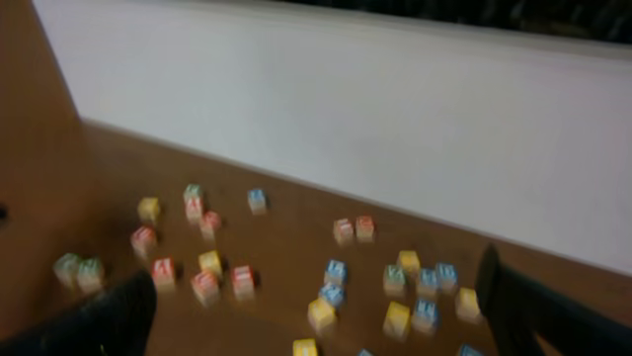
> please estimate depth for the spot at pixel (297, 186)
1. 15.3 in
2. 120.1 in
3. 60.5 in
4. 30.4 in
4.
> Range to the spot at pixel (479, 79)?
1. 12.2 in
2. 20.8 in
2.
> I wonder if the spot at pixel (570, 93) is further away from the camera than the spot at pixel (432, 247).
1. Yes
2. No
2.
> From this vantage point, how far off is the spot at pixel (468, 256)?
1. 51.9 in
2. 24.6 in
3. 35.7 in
2.
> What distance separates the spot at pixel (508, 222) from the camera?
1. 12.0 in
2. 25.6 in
2.
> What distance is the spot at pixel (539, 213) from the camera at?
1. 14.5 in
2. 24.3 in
2.
